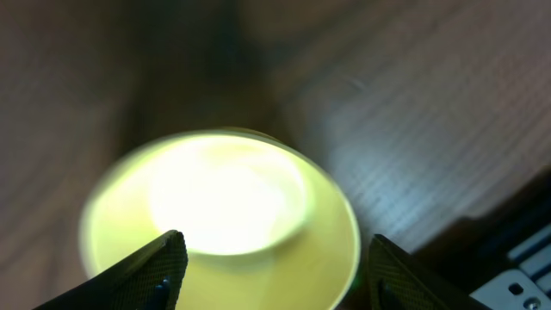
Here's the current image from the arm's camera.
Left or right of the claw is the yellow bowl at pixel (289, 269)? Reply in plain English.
With respect to the fingers, the yellow bowl is located on the right.
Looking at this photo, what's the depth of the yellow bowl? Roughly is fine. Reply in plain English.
The range from the camera to the yellow bowl is 174 millimeters.
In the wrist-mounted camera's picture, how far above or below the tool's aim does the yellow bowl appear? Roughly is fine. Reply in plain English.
Aligning the fingers with the yellow bowl, as seen in the wrist camera, takes a vertical move of 67 millimeters down.
